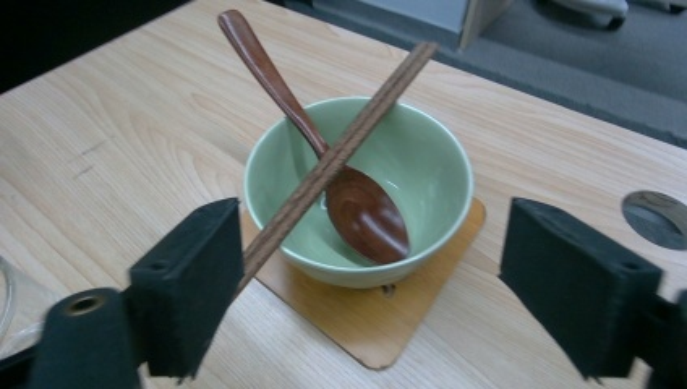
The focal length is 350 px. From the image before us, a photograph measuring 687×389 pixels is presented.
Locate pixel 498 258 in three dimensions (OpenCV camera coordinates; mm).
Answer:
(102, 42, 230)

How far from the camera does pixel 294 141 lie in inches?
8.88

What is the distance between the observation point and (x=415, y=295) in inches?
8.37

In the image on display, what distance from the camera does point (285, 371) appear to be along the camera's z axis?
192mm

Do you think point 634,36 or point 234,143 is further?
point 634,36

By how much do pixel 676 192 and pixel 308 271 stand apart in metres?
0.28

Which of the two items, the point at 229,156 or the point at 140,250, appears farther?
the point at 229,156

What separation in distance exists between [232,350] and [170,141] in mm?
192

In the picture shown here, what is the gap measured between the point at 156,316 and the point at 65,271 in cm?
23.0

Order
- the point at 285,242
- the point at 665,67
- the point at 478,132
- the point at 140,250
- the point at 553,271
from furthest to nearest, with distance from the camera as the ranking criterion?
the point at 665,67, the point at 478,132, the point at 140,250, the point at 285,242, the point at 553,271

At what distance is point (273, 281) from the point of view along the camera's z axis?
0.22 meters

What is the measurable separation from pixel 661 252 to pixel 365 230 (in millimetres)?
198

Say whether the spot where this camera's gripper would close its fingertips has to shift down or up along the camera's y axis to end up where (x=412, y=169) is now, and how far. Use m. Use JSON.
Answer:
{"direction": "up", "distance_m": 0.023}

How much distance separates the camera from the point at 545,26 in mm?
1506

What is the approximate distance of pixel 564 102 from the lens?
47.74 inches

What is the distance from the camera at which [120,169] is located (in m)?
0.29

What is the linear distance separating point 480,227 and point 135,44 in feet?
1.38

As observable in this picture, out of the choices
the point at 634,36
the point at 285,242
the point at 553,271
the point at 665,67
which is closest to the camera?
the point at 553,271

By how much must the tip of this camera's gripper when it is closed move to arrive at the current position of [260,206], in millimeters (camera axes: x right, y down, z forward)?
(-53, 0, 76)

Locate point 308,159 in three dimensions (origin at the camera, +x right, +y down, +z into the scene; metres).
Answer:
(-0.023, -0.023, 0.240)

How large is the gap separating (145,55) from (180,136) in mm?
152

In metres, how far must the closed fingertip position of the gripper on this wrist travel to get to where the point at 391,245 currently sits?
0.10

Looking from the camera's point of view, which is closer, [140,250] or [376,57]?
[140,250]

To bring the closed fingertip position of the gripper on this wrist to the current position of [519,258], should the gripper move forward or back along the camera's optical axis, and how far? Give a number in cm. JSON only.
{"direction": "back", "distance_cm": 2.5}

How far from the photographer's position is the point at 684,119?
1145 millimetres

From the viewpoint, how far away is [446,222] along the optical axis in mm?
187

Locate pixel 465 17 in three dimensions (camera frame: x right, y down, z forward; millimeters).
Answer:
(470, -674, 1332)
